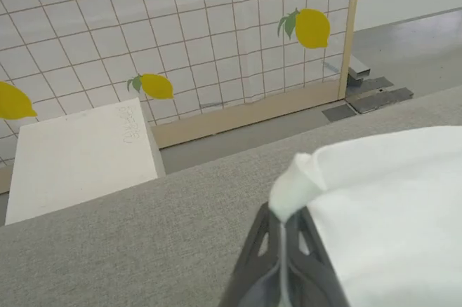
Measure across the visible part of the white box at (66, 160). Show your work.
Actual span ≈ 23.5 cm
Opposite edges: (12, 176), (154, 136)
Span in the image = √((154 − 12)² + (176 − 136)²) = 148 px
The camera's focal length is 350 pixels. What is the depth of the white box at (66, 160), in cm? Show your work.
Distance = focal length × actual span ÷ span in the image = 350 × 23.5 ÷ 148 = 55.6 cm
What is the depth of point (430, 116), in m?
0.272
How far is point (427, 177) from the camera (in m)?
0.224
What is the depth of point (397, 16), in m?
0.966
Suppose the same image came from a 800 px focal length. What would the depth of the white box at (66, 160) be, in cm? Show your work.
Distance = focal length × actual span ÷ span in the image = 800 × 23.5 ÷ 148 = 127.0 cm
